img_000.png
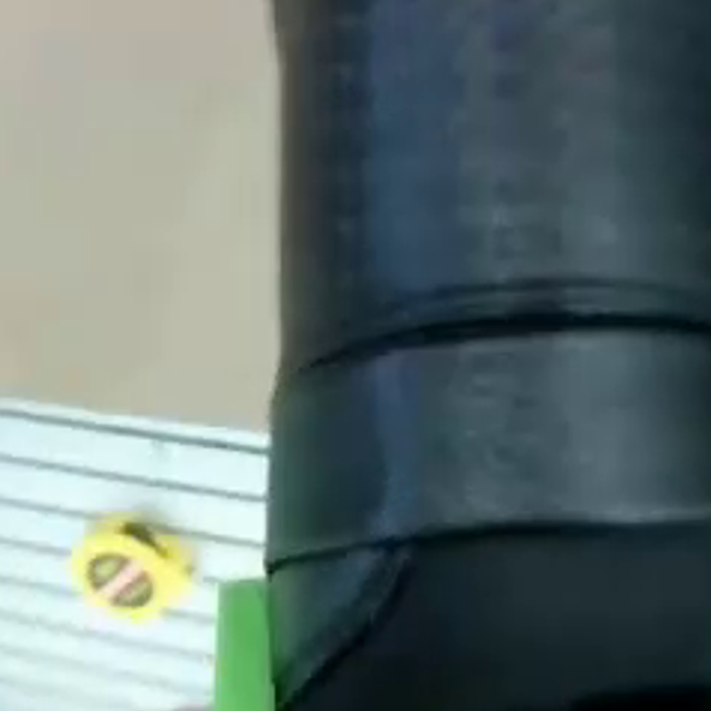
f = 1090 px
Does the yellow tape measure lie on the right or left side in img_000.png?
Left
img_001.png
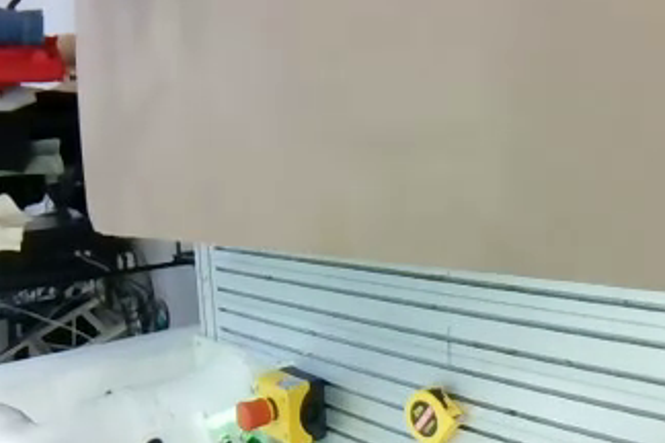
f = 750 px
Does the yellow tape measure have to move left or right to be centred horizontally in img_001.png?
Left
